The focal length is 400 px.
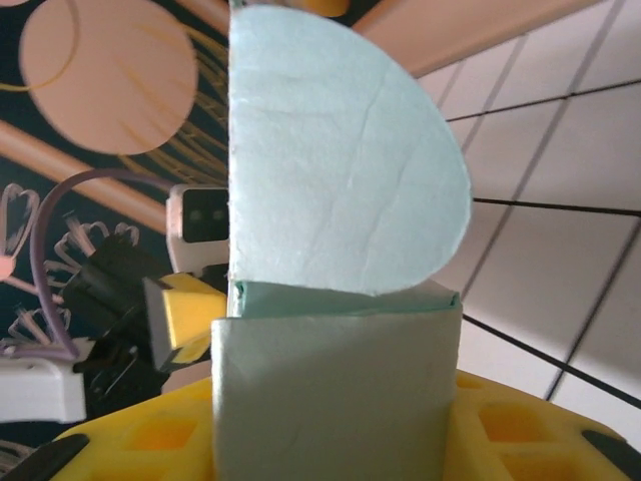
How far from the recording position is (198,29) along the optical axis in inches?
25.87

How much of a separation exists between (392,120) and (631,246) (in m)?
0.23

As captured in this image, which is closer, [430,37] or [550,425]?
[550,425]

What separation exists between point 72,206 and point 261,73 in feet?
2.31

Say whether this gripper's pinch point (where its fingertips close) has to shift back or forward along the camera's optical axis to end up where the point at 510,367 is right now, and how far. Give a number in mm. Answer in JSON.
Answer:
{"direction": "forward", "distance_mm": 161}

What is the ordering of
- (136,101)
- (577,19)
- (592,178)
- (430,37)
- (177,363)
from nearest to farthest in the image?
1. (177,363)
2. (592,178)
3. (577,19)
4. (430,37)
5. (136,101)

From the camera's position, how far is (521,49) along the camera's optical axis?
1.347 feet

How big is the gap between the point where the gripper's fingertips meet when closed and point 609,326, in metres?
0.20

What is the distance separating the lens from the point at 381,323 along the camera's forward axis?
6.0 centimetres

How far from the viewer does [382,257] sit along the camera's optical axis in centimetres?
6.1

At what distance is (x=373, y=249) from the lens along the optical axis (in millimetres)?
61

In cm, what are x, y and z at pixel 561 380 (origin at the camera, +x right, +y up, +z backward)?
(13.8, -7.7, -22.4)

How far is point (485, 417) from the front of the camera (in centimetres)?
6.8

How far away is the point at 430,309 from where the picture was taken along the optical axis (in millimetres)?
64

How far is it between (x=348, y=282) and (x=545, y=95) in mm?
372

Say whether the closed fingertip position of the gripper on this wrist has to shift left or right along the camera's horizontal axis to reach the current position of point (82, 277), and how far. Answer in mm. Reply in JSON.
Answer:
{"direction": "left", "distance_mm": 194}

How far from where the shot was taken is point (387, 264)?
0.201 feet

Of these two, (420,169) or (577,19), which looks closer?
(420,169)

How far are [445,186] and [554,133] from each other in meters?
0.31

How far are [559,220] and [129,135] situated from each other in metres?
0.64

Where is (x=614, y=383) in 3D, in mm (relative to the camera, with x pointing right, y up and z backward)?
(151, -71, -201)

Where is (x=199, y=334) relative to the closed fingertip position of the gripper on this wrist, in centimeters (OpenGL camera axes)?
(-6.9, -1.6, -12.7)

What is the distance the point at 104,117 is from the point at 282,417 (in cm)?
71.1

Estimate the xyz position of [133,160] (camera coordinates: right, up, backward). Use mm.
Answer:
(-313, 141, -660)

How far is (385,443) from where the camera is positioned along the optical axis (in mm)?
62

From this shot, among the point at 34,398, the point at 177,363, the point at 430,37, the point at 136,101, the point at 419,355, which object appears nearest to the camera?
the point at 419,355

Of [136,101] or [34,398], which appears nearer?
[34,398]
